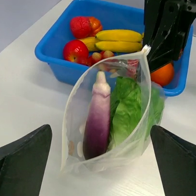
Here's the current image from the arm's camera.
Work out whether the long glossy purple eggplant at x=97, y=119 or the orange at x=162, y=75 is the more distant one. The orange is further.
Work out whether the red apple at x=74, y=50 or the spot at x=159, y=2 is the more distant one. The red apple at x=74, y=50 is further.
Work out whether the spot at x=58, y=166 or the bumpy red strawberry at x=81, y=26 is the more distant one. The bumpy red strawberry at x=81, y=26 is further.
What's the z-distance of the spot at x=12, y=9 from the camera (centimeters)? I'd say 65.6 cm.
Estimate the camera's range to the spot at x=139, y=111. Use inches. Close to 11.8 in.
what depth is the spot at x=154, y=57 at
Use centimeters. Maybe 30.3 cm.
